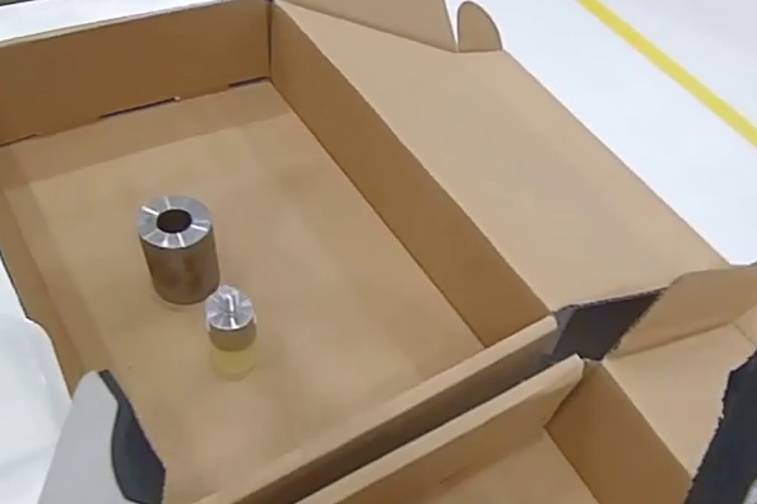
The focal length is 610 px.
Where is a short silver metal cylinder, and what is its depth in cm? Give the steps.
Location: (175, 225)
Opposite edges: (168, 196), (190, 304)
Span in pixels = √((190 - 168)² + (304 - 196)²) = 110 px
Real span ≈ 6.1 cm
Distance from the camera = focal length · real span / span in pixels = 610 · 6.1 / 110 = 33.8 cm
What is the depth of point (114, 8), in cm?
49.2
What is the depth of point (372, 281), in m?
0.388
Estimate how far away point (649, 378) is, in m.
0.327
